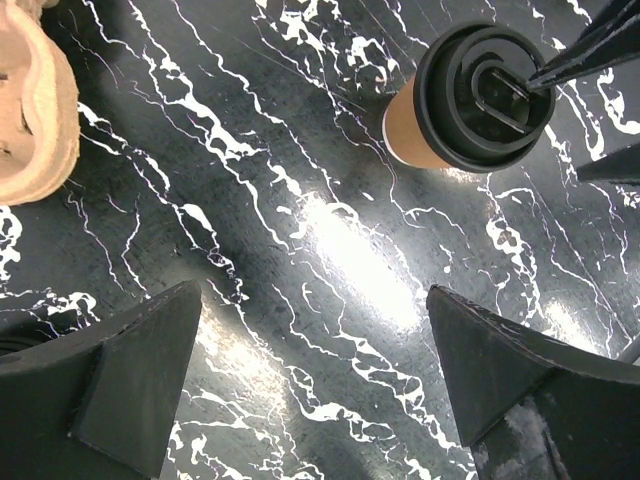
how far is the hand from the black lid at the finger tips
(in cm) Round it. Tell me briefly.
Roughly 15 centimetres.
